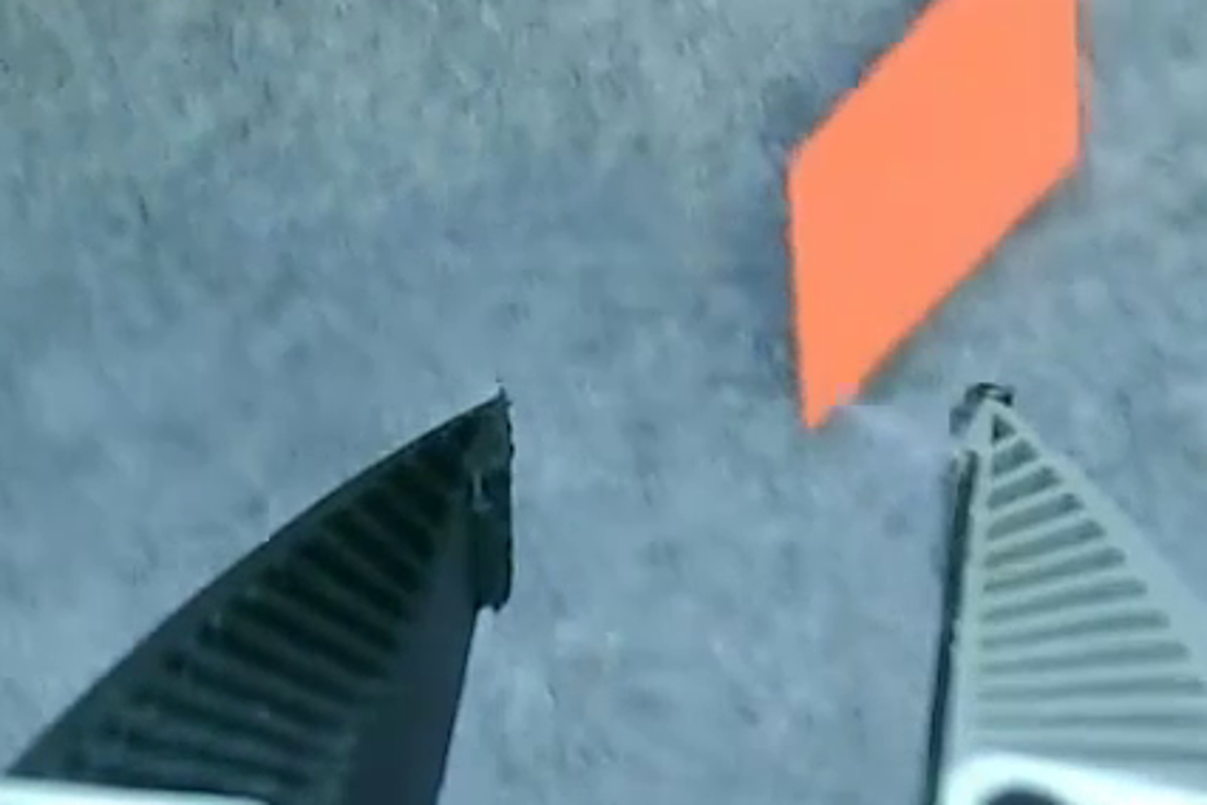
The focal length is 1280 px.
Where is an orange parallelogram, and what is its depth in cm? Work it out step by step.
Location: (942, 145)
Edge pixels: (863, 76), (1019, 221)
Apparent size = sqrt((1019 - 863)**2 + (221 - 76)**2) = 213 px
Real size ~ 2.6 cm
Distance from the camera = focal length * real size / apparent size = 1280 * 2.6 / 213 = 15.6 cm
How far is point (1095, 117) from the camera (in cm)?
16.2
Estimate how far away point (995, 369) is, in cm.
16.8
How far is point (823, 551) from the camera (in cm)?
17.6
